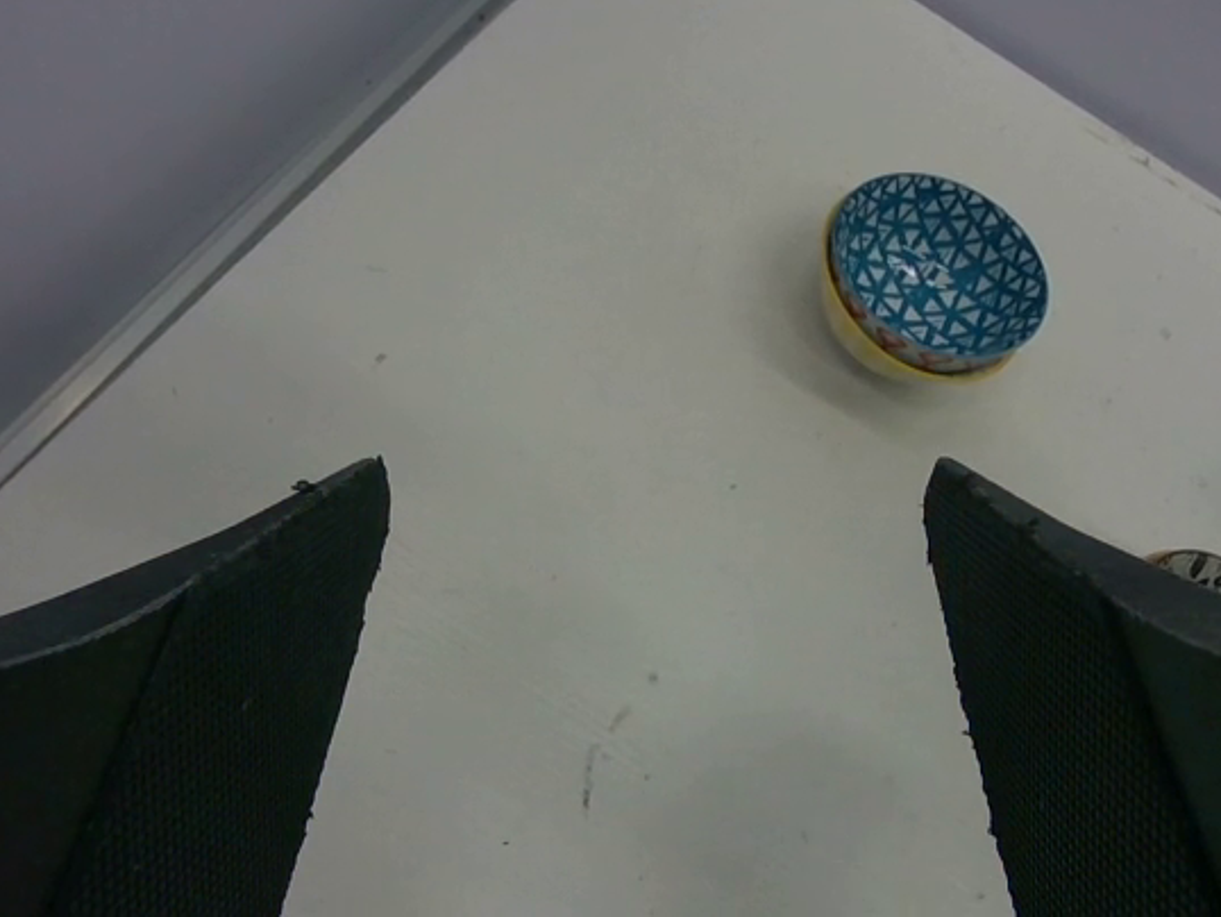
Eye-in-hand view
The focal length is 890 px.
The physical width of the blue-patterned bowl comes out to twelve centimetres.
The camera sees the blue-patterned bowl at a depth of fifty centimetres.
